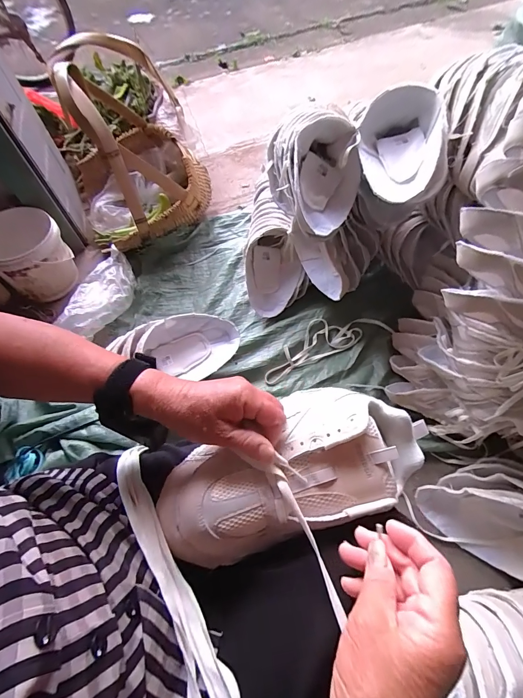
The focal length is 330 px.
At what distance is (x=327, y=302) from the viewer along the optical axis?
0.89m

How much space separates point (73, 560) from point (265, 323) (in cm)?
68.8

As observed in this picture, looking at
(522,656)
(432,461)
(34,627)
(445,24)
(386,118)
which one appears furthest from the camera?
(445,24)

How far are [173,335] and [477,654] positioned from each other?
2.392 ft

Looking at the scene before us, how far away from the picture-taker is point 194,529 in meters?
0.29

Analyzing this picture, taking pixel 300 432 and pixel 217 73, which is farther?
pixel 217 73

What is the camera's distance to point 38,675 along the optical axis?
16.0cm

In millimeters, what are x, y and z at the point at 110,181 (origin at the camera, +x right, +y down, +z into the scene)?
(-472, -525, 1045)

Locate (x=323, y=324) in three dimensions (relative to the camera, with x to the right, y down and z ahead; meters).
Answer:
(0.162, -0.062, 0.864)

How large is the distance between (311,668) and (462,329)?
53.9 centimetres

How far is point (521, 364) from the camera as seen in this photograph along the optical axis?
492mm

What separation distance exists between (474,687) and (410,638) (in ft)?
1.30

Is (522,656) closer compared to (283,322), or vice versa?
(522,656)

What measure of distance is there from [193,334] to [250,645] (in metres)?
0.60

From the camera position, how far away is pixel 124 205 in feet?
3.48

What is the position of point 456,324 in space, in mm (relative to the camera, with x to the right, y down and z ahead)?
(351, -44, 600)

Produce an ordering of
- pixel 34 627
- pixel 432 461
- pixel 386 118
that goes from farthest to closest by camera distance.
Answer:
pixel 432 461, pixel 386 118, pixel 34 627

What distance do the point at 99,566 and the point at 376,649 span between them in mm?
218

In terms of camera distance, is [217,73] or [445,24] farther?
[445,24]

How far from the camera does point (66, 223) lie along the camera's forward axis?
939 mm

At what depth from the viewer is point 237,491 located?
0.994 ft

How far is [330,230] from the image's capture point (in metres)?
0.62

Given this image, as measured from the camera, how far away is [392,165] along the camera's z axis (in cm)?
63.2
